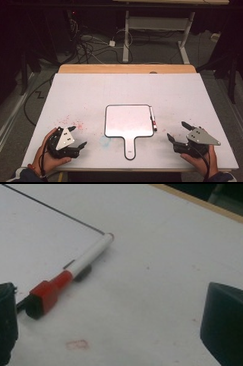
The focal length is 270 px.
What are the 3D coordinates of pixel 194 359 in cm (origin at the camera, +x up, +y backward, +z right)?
(-5.8, -18.7, 5.0)

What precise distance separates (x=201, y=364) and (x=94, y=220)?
19.7 centimetres

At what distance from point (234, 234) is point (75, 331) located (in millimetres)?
291

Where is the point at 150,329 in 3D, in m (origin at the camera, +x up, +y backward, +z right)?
(-0.041, -0.197, 0.021)

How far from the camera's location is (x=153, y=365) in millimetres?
173

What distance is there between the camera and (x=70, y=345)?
0.544 feet

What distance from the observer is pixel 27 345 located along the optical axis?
0.513ft

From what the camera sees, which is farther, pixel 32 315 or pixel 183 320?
pixel 183 320

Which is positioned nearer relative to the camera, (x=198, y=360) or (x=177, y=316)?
(x=198, y=360)

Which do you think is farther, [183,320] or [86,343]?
[183,320]

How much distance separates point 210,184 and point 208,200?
0.085 metres

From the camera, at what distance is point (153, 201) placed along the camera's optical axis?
0.404m

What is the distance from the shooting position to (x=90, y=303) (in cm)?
20.2

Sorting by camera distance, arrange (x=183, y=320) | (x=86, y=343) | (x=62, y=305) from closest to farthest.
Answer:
(x=86, y=343) → (x=62, y=305) → (x=183, y=320)

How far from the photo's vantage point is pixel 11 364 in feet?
0.471

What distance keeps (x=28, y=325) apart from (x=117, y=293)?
0.079m

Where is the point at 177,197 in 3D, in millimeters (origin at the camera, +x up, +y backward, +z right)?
(122, -444, 87)

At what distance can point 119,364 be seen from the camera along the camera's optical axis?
0.543 ft

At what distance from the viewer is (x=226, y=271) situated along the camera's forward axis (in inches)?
11.67

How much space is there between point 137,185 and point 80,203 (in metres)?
0.139

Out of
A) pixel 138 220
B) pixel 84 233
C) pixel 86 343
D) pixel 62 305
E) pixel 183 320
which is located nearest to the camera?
pixel 86 343

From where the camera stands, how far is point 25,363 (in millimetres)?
147

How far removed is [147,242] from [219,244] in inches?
3.98
